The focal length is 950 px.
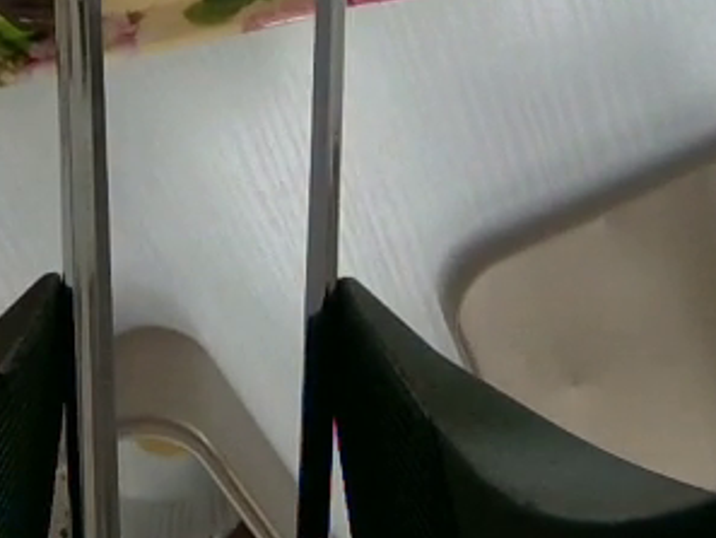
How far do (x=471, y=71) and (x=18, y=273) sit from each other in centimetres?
15.6

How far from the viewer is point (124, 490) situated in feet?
1.07

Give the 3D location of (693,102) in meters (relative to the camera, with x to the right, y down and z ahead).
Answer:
(0.103, -0.052, 0.308)

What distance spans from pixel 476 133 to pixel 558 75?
0.03m

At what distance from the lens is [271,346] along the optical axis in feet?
1.04

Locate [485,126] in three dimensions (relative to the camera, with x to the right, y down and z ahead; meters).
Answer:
(0.039, -0.044, 0.300)

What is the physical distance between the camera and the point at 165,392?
0.28 metres

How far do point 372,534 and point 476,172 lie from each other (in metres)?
0.21

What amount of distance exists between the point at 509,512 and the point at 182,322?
0.836ft

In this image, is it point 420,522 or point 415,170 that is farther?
point 415,170

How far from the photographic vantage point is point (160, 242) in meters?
0.30

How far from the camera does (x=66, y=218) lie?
0.28 meters

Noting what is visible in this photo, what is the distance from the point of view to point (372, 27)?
281 millimetres

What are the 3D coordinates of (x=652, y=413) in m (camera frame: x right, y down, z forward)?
(0.100, 0.049, 0.351)

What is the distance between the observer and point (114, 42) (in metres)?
0.26

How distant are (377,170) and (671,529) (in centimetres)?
25.7

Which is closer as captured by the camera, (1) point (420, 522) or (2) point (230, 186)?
(1) point (420, 522)

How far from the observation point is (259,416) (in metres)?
0.33

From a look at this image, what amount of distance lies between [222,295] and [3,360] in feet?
0.68

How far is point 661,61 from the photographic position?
301mm
